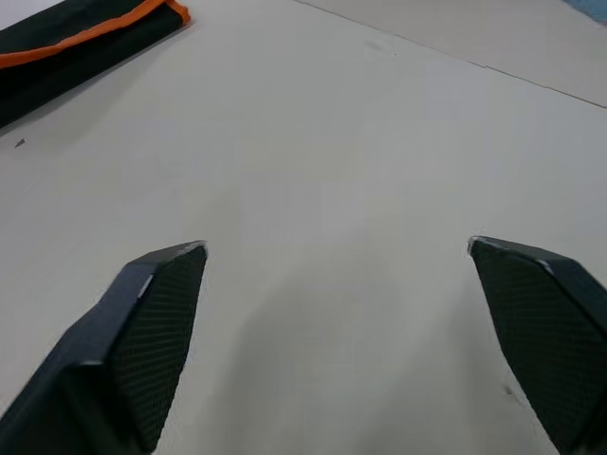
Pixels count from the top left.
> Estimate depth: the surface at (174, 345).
About 7.8 cm
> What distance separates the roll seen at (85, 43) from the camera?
About 22.2 cm
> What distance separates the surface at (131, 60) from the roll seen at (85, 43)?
About 2.6 cm
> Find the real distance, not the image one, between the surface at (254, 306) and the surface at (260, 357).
About 1.7 cm
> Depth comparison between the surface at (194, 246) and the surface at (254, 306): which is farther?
The surface at (254, 306)
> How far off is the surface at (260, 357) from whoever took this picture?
About 11.2 cm
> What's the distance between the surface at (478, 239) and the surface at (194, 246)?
About 7.4 cm
